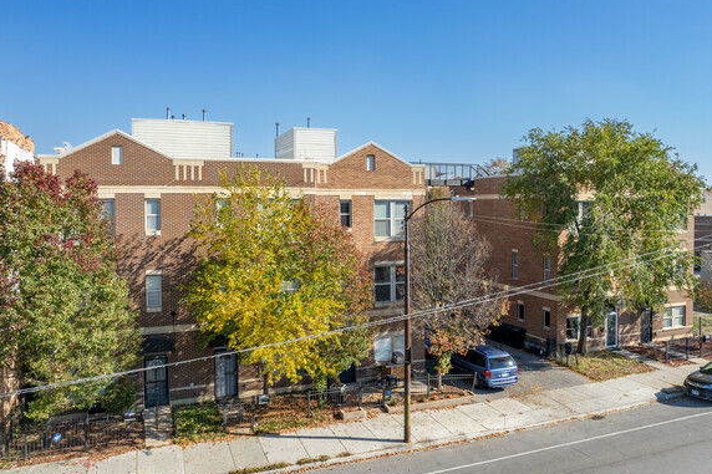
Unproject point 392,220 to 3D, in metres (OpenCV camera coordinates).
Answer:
(1.79, -0.79, 24.21)

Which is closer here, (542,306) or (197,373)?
(197,373)

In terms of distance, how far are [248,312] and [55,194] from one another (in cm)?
723

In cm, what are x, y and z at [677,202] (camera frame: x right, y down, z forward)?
(1551, -168, 2412)

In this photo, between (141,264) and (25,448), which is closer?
(25,448)

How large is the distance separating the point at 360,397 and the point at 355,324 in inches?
119

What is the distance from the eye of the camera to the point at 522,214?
1083 inches

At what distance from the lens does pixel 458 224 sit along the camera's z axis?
24749 millimetres

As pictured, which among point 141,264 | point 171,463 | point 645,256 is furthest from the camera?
point 645,256

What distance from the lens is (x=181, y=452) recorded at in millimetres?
16249

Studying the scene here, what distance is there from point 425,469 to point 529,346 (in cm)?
1519

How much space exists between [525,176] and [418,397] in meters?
12.7

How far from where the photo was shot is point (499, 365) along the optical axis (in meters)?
21.9

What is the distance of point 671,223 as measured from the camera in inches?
965

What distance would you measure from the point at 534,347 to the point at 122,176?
22680 mm

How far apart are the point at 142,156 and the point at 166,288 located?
5.54 metres

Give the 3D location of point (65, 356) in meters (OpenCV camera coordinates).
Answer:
(-8.93, 3.67, 15.10)

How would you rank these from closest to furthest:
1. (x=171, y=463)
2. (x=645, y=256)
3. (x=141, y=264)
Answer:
1. (x=171, y=463)
2. (x=141, y=264)
3. (x=645, y=256)

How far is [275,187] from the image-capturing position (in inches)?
733

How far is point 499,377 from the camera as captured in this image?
21.8m

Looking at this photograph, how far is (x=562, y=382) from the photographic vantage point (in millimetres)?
23091

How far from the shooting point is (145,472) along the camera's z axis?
49.0 feet
